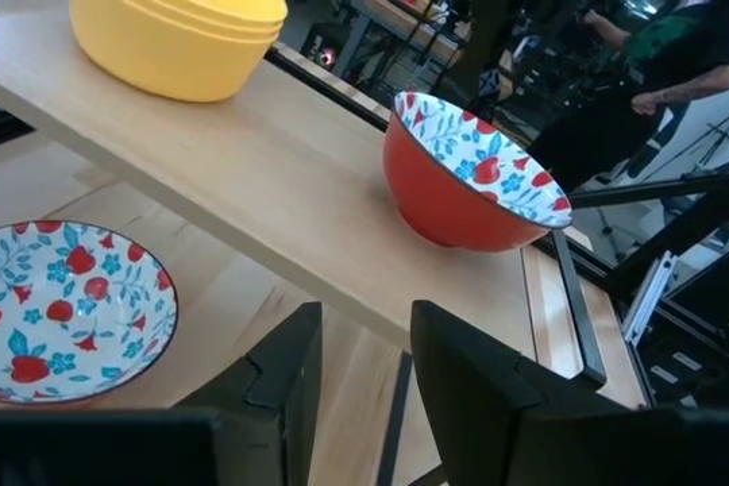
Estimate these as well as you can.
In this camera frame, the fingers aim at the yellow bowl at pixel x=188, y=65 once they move up.
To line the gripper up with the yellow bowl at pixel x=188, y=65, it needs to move 84 mm to the left.
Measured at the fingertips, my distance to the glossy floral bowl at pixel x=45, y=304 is 249 mm.
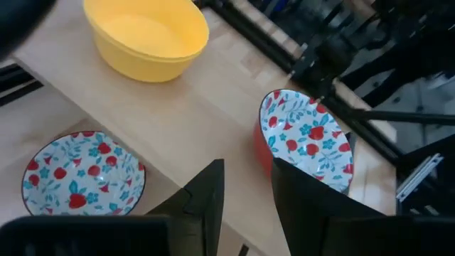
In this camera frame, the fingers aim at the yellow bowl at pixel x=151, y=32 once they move up.
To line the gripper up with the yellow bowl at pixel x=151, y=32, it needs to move 99 mm to the left.
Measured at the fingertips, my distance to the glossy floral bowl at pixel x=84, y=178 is 277 mm.
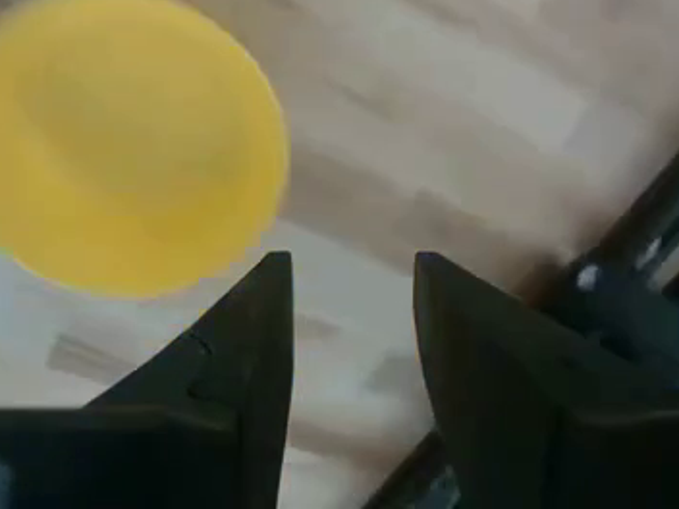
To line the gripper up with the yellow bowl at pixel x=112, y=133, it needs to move 86 mm to the left.
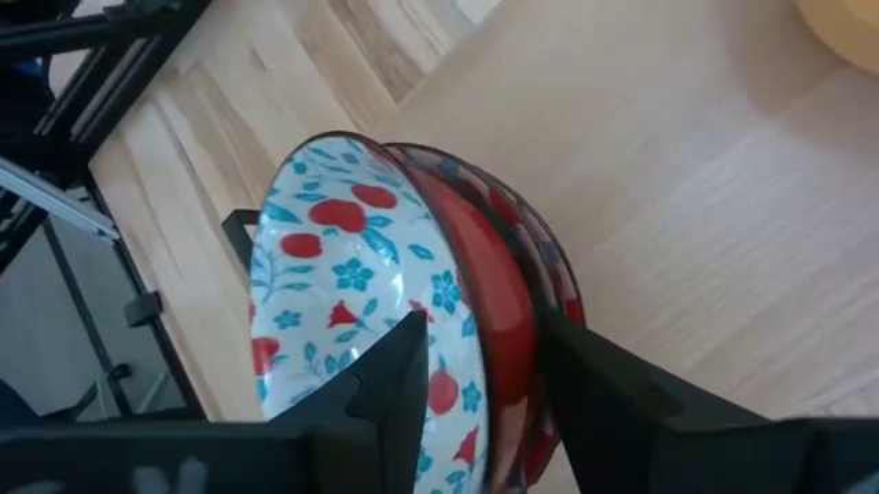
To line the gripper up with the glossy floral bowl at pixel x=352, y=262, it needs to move 41 mm to the left.
